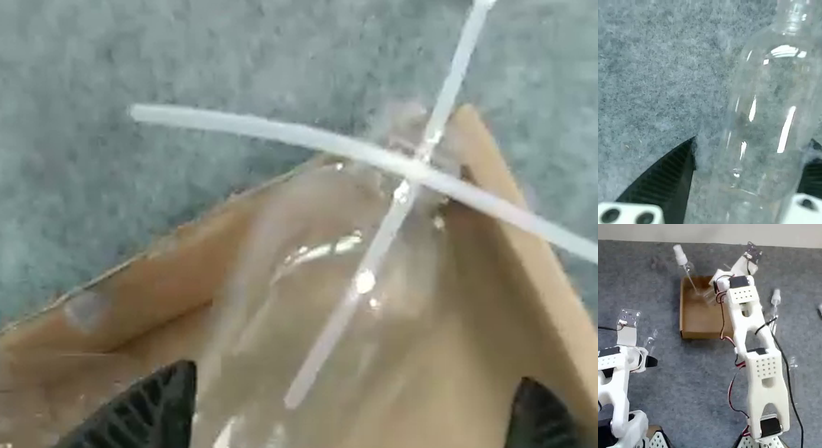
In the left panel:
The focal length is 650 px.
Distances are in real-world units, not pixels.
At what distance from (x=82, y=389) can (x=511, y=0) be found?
14.9cm

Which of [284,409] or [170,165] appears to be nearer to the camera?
[284,409]

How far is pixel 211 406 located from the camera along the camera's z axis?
166 mm

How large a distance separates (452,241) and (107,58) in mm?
119

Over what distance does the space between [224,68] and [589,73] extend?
92mm

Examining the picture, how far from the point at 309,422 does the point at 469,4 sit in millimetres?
109

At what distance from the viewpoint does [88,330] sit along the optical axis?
0.16 metres

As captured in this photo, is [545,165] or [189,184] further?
[189,184]

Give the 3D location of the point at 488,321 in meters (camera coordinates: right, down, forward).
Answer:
(0.043, 0.022, 0.150)

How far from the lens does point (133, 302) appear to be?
158mm

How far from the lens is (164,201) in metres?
0.19

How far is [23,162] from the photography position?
208 mm

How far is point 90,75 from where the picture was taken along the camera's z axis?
20.2 centimetres

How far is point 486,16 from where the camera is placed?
163mm

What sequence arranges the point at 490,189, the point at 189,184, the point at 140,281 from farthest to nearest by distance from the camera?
the point at 189,184 > the point at 140,281 > the point at 490,189

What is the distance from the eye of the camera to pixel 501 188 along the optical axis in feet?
0.41

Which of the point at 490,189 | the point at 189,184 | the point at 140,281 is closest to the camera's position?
the point at 490,189

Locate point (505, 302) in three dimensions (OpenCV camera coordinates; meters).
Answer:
(0.046, 0.018, 0.147)

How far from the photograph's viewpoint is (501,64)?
160mm

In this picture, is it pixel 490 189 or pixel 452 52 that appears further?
pixel 452 52

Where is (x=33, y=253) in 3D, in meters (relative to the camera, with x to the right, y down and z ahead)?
(-0.084, 0.009, 0.202)

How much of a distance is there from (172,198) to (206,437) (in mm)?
67
